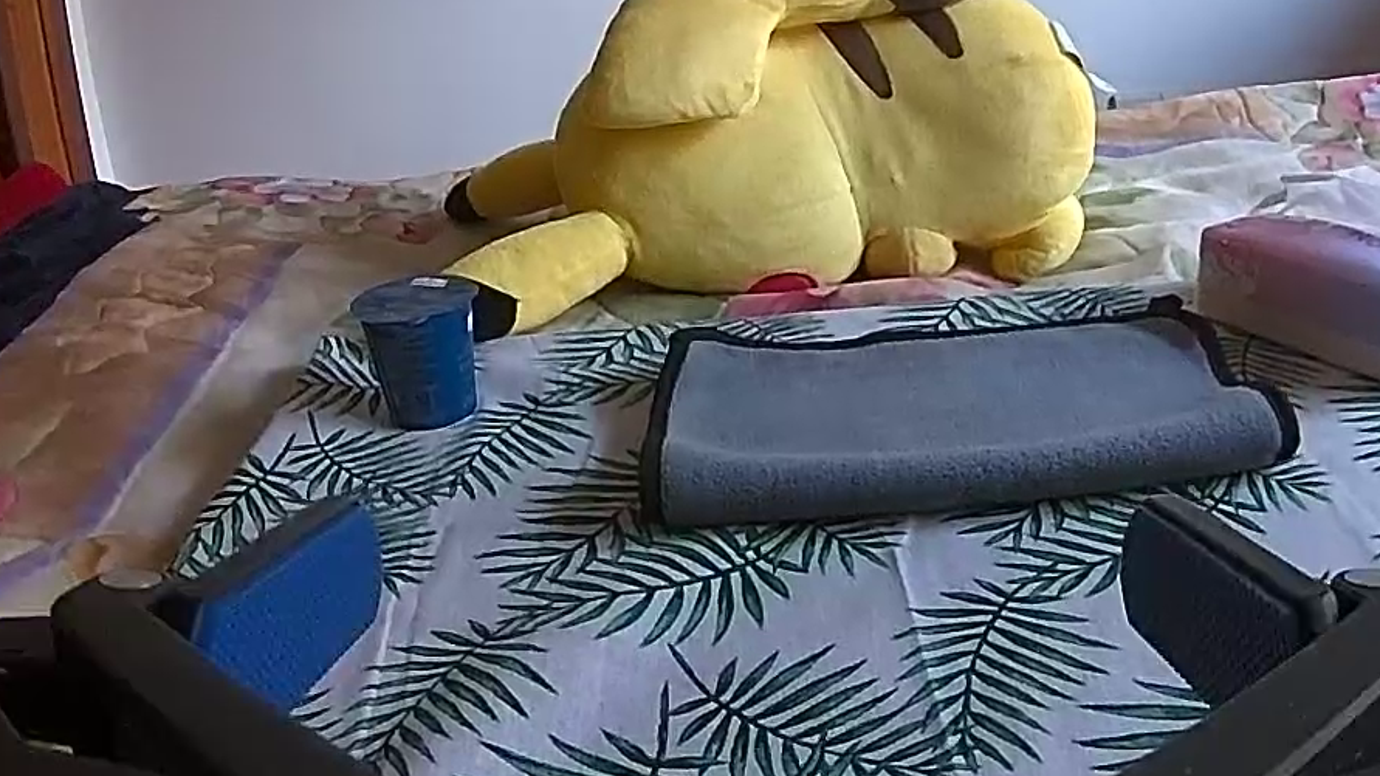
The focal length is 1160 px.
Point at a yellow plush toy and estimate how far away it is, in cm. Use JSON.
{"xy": [751, 127], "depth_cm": 77.8}
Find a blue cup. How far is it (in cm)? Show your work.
Pixel: (417, 324)
Edges: (414, 278), (414, 428)
Size in pixels = 428 − 278 = 150 px
Real size ≈ 8.1 cm
Depth = focal length × real size ÷ size in pixels = 1160 × 8.1 ÷ 150 = 62.6 cm
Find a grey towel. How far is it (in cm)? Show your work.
Pixel: (1122, 400)
Edges: (647, 433), (1273, 392)
Size in pixels = √((1273 − 647)² + (433 − 392)²) = 627 px
Real size ≈ 29.7 cm
Depth = focal length × real size ÷ size in pixels = 1160 × 29.7 ÷ 627 = 54.9 cm
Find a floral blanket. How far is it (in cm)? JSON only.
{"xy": [81, 456], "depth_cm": 56.6}
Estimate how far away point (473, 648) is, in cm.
41.3
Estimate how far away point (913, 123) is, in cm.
79.9
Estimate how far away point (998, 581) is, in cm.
43.6
